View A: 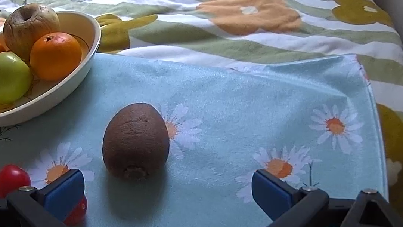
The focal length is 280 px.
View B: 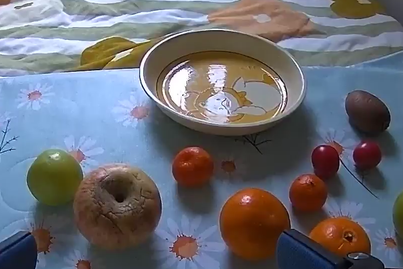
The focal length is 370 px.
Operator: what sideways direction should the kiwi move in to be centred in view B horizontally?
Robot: Left
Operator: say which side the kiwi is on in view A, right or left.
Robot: Left
